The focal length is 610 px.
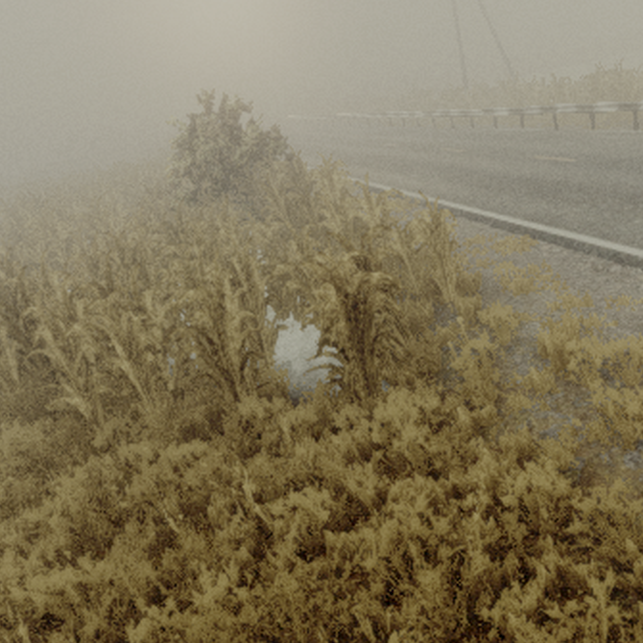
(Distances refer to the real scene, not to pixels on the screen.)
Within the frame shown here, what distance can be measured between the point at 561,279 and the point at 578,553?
5163 mm

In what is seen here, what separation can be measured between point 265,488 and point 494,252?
21.0ft

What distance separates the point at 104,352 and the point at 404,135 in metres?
23.4

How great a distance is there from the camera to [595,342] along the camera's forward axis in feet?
18.7

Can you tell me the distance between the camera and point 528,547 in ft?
15.2

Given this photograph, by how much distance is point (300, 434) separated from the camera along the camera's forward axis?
6.90 metres

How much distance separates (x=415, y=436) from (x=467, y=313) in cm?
270

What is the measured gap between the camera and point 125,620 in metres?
4.97

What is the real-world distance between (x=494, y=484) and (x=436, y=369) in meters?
2.37

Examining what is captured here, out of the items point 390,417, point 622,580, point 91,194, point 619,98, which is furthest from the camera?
point 91,194

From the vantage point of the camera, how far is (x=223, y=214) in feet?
40.2

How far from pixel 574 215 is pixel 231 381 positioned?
7047 mm

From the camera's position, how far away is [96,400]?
25.2ft

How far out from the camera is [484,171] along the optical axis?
15981 mm

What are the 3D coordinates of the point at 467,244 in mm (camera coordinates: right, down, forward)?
(2749, -1447, 11083)

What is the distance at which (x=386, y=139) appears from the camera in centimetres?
2841

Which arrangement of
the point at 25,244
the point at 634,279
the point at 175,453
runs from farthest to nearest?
the point at 25,244 → the point at 634,279 → the point at 175,453

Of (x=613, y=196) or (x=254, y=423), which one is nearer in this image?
(x=254, y=423)

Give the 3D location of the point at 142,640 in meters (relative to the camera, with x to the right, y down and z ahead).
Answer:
(-1.17, 2.17, 4.64)

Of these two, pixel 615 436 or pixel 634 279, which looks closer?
pixel 615 436

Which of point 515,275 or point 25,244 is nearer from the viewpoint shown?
point 515,275

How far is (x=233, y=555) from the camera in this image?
16.7 feet

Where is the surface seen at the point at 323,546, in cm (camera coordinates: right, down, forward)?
(6, 189, 540)
